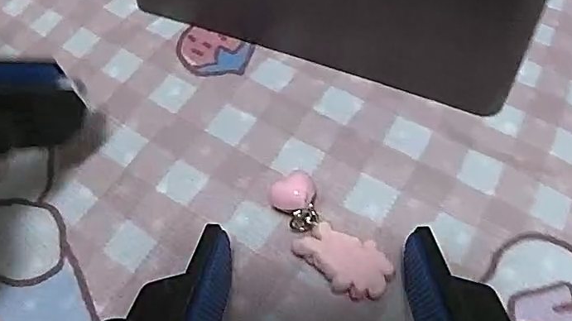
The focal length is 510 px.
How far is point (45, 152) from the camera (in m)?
0.145
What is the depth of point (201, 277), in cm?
9.2
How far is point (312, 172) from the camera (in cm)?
14.3
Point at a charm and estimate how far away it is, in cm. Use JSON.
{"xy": [355, 269], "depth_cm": 12.1}
